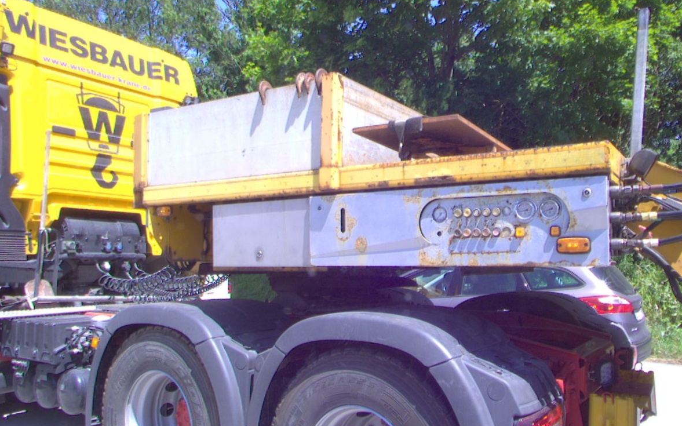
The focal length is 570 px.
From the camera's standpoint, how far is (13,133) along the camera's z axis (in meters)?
5.14

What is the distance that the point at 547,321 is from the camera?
3.54m

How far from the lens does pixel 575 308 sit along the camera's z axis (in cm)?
378

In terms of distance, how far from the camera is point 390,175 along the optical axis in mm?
2255

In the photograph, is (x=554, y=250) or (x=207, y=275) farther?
(x=207, y=275)

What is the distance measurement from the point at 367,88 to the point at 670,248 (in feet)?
4.64

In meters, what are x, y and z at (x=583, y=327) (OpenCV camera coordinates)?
(1.56, 0.71, 3.51)

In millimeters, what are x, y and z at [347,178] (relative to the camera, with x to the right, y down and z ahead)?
(31, -137, 2356)

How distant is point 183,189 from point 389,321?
1774 millimetres

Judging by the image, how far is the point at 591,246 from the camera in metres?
2.00

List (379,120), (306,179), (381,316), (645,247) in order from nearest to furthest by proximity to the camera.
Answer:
(645,247)
(306,179)
(379,120)
(381,316)

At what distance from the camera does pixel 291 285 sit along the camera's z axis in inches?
125

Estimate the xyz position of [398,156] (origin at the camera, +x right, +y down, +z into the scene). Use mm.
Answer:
(263, -245, 2571)

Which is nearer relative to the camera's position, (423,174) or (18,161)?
(423,174)

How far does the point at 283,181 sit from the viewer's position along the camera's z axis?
2.75 m

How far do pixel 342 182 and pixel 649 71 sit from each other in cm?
129

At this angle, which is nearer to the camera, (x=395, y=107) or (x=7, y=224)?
(x=395, y=107)

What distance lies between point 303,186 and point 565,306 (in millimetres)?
2183

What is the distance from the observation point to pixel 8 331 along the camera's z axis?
14.9 feet

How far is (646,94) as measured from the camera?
6.87ft

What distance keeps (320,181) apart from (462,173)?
71 centimetres

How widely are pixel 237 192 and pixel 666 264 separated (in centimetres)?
188

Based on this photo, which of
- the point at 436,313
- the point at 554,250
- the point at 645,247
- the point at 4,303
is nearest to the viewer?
the point at 645,247
